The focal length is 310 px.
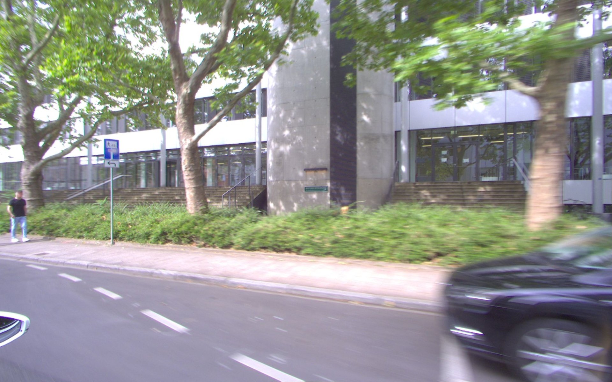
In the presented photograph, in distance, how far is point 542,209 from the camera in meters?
6.29

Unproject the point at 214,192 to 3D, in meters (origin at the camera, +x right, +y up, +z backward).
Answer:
(-5.43, 0.26, -18.57)

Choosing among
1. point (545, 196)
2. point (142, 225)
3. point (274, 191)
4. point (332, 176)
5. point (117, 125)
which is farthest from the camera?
point (117, 125)

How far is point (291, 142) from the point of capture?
16.5m

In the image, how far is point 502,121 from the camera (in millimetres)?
17064

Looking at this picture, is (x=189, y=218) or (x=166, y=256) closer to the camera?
(x=166, y=256)

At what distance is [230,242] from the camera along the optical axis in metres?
8.83

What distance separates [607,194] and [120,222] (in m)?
21.6

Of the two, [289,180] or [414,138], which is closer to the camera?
[289,180]

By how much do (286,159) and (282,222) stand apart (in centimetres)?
814

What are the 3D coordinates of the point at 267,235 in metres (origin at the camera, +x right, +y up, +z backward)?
(-1.00, -0.96, -8.14)

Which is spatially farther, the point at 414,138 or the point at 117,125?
the point at 117,125

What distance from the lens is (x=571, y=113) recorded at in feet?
19.9

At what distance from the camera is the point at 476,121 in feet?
57.5

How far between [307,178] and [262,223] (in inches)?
305

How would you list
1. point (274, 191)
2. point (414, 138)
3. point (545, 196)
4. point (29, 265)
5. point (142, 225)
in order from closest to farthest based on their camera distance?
point (545, 196)
point (29, 265)
point (142, 225)
point (274, 191)
point (414, 138)

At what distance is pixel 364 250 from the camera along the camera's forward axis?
7.11 metres

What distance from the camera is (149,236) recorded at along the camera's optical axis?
965 cm

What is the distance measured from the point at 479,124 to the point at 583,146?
11616 millimetres

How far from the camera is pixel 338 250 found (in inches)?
286

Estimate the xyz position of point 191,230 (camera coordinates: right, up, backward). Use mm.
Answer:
(-3264, -936, -8890)

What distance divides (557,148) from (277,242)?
623 centimetres

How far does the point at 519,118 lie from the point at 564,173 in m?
12.9
